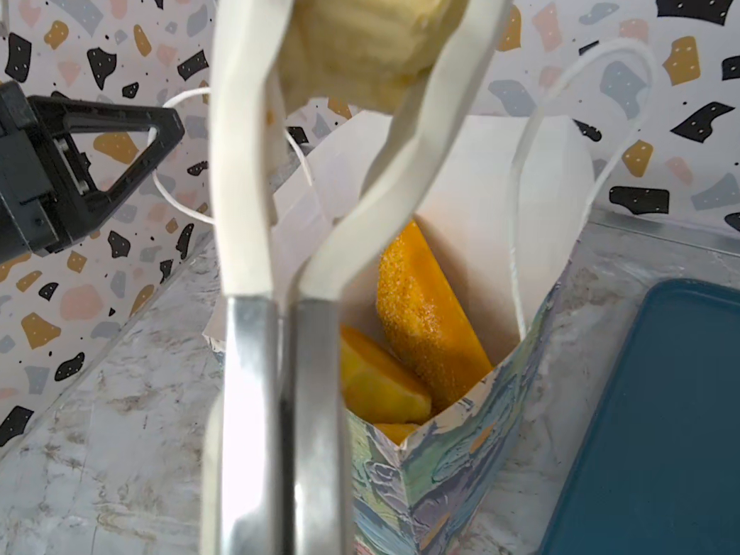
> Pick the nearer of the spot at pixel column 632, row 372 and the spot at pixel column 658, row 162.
The spot at pixel column 632, row 372
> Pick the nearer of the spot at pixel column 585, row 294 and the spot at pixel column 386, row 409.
The spot at pixel column 386, row 409
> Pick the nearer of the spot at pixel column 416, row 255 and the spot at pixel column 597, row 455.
The spot at pixel column 416, row 255
